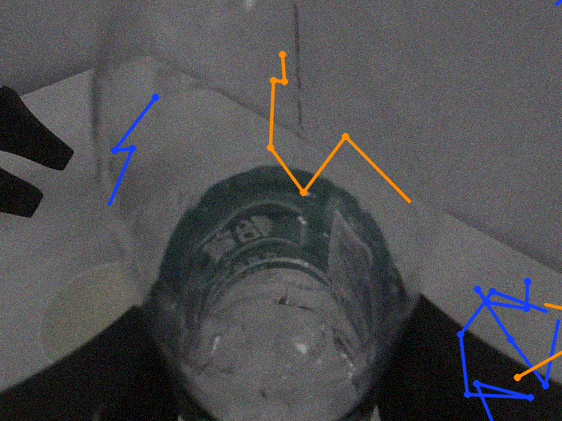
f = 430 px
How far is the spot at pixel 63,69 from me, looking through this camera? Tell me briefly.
0.717 m from the camera.
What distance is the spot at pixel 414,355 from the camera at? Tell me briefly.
Somewhere near 0.079 m.
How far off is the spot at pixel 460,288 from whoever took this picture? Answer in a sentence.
I'd estimate 0.349 m.
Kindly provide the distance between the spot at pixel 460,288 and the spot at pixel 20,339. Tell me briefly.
Approximately 0.358 m.
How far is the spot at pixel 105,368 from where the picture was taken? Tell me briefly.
0.069 m.
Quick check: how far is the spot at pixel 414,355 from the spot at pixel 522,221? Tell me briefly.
Estimated: 0.331 m.
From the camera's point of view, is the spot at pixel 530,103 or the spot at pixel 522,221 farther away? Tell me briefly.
The spot at pixel 522,221.
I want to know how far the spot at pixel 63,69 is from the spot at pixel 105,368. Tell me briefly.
0.765 m
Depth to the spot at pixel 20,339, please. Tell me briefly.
Roughly 0.351 m.
